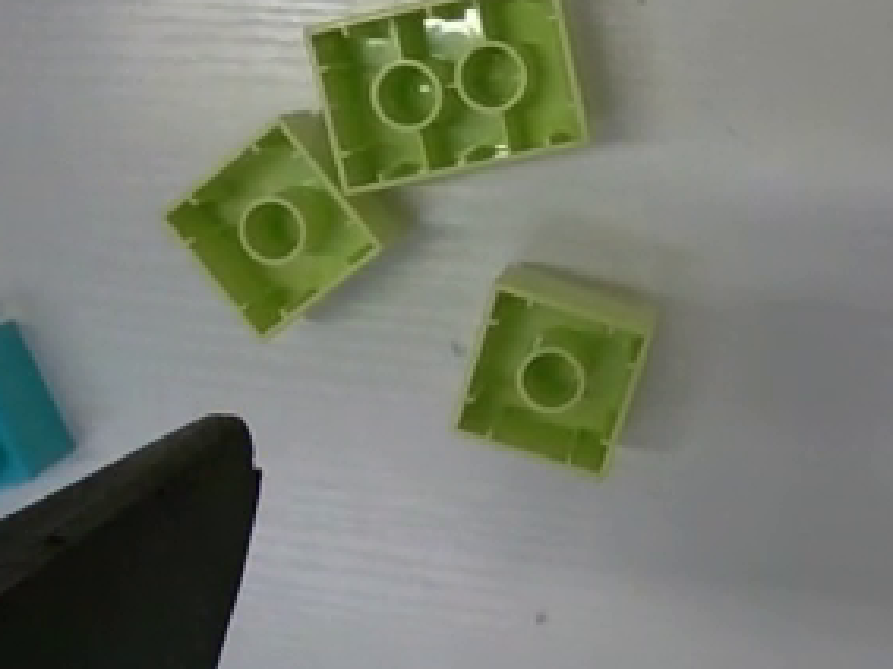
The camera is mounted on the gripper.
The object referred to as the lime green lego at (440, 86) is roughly 4.6 cm long.
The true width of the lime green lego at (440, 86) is 3.2 cm.
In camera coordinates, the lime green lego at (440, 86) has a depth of 22.7 cm.
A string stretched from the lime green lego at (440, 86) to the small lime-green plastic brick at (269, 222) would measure 4.4 cm.
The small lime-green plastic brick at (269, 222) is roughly 2.9 cm across.
